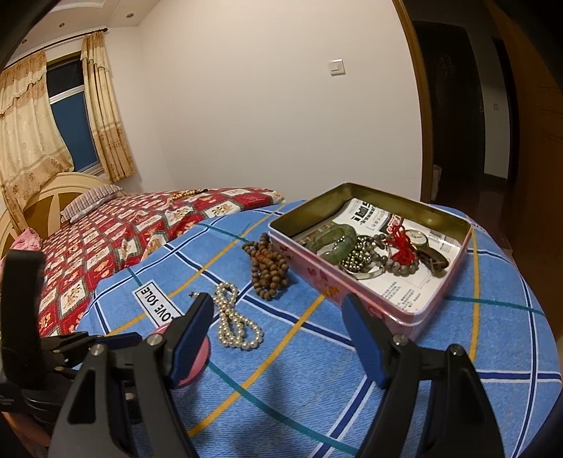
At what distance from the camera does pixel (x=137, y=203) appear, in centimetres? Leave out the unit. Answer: 84.9
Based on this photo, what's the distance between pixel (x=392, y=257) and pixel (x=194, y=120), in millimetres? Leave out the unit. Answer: 1882
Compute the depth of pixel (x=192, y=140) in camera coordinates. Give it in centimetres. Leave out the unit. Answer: 167.6
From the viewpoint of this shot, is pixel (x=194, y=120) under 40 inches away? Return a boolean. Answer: false
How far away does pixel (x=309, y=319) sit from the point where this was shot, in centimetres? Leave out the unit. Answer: 18.1
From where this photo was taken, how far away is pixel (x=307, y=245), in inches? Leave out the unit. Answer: 10.7
